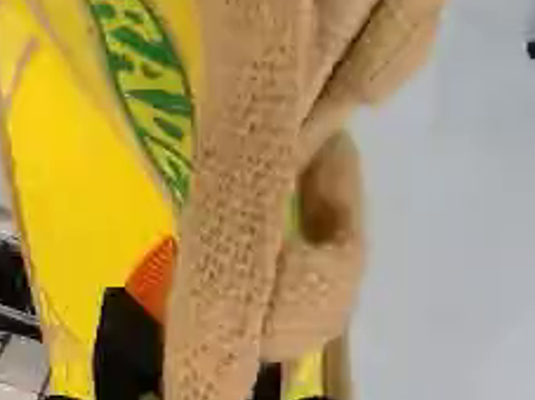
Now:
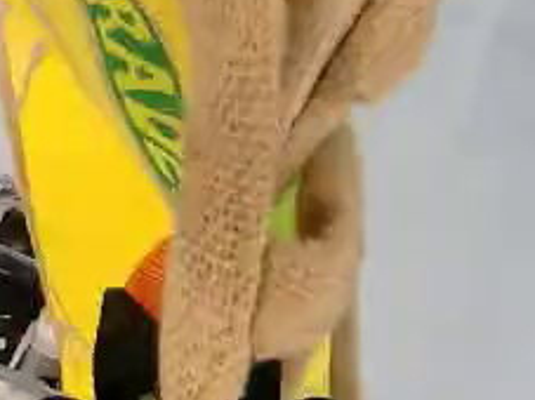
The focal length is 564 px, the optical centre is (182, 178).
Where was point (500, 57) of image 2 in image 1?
[463, 39]
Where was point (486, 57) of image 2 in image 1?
[448, 39]
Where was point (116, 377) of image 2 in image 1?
on the gripper
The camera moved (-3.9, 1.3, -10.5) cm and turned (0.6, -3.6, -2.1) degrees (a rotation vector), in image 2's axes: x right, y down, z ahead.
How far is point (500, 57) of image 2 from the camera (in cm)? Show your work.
Match in image 1: (463, 39)
Lens distortion: small
With the camera's turn undone = (463, 39) rotated by (-0.6, 3.6, 2.1) degrees = (513, 52)
Shift in x = 513 - 500 = 13 px
Pixels from centre = 513 - 182 = 331 px
Depth = (focal length × move right - pixels from centre × move ahead) / shift = (564 × (-3.9) - 331 × (-10.5)) / 13 = (-2199.6 - (-3475.5)) / 13 = 1275.9 / 13 = 98.1 cm
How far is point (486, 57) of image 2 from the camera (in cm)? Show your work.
Match in image 1: (448, 39)
Lens distortion: small
With the camera's turn undone = (448, 39) rotated by (-0.6, 3.6, 2.1) degrees = (497, 52)
Shift in x = 497 - 486 = 11 px
Pixels from centre = 497 - 182 = 315 px
Depth = (focal length × move right - pixels from centre × move ahead) / shift = (564 × (-3.9) - 315 × (-10.5)) / 11 = (-2199.6 - (-3307.5)) / 11 = 1107.9 / 11 = 100.7 cm
